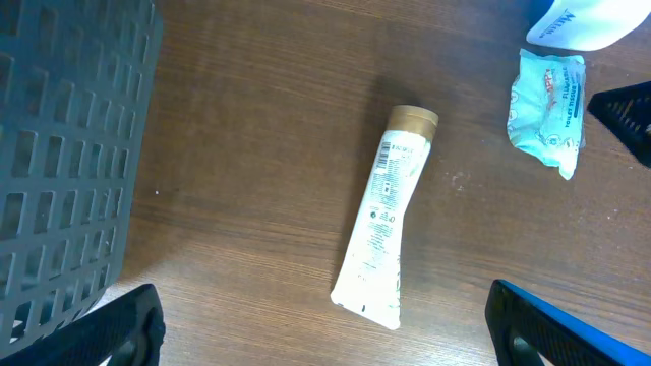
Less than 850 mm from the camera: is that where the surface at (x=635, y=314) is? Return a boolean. True
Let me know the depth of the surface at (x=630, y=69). Its depth is about 365 mm.
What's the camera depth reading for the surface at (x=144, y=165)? The camera is 352 mm from the surface at (x=144, y=165).
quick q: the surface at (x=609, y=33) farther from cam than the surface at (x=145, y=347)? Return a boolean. True
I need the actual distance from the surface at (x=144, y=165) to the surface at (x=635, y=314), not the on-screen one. Around 560 mm, point to point.
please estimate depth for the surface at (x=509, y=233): Roughly 360 mm from the viewpoint.
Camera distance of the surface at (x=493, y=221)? The depth is 360 mm.
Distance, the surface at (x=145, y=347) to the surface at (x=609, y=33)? They're about 454 mm apart.
